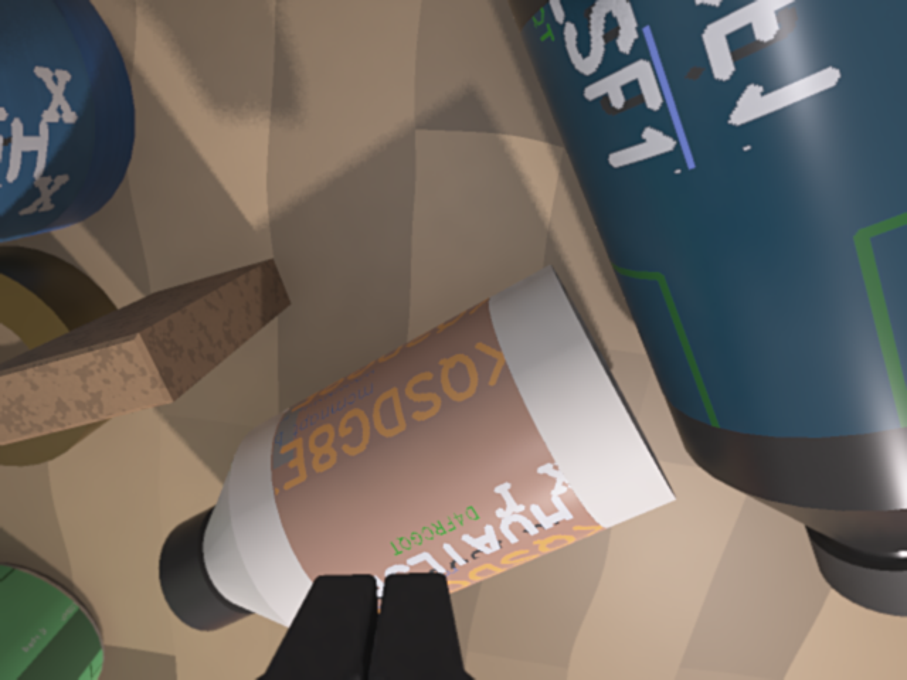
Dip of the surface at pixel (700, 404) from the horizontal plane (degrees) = 64°
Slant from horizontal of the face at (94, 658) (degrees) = 89°
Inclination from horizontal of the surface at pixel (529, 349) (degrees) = 49°
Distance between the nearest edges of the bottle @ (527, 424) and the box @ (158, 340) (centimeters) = 1.9 centimetres
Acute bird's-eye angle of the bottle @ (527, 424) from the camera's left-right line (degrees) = 31°
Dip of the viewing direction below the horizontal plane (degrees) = 69°
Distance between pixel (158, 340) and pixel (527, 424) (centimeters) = 6.6 centimetres
